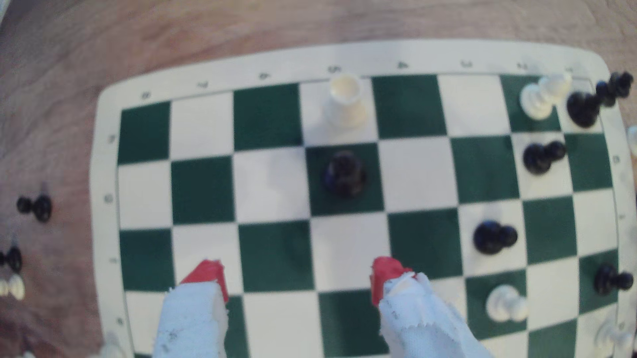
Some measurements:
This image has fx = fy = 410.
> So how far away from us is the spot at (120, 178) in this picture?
approx. 20.7 centimeters
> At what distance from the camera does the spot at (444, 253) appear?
approx. 19.5 centimeters
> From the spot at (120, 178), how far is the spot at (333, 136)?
approx. 12.4 centimeters
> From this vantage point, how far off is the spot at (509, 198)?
approx. 19.9 centimeters
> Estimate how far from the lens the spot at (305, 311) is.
approx. 19.3 centimeters
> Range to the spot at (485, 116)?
approx. 20.6 centimeters
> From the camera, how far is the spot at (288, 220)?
approx. 20.0 centimeters
